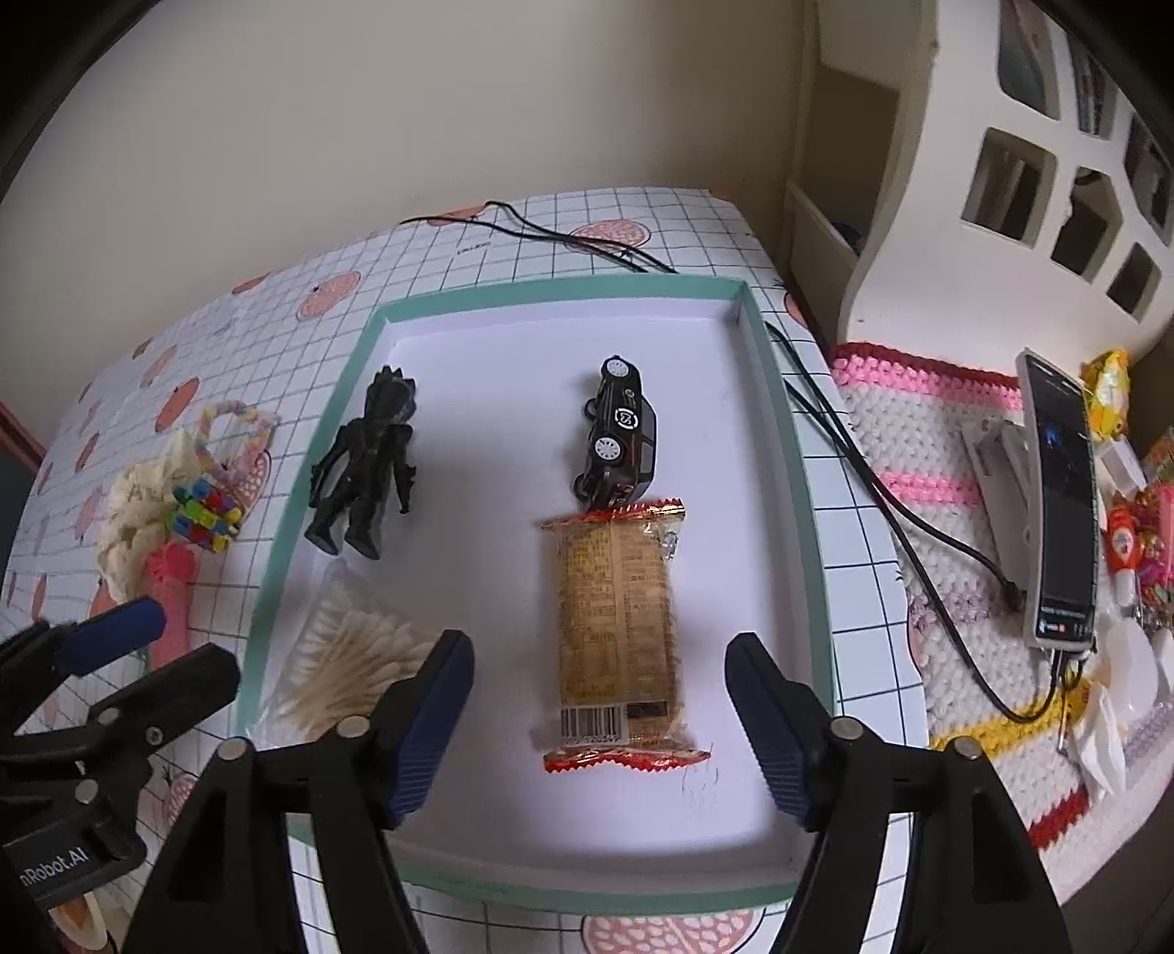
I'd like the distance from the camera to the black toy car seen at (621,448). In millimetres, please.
Roughly 171 millimetres from the viewpoint.

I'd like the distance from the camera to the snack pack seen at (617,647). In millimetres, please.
Roughly 143 millimetres from the viewpoint.

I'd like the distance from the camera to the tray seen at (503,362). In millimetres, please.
Roughly 240 millimetres from the viewpoint.

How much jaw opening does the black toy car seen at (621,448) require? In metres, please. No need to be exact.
I'd estimate 0.03 metres.

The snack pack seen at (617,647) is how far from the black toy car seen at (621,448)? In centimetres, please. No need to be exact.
approx 7 centimetres

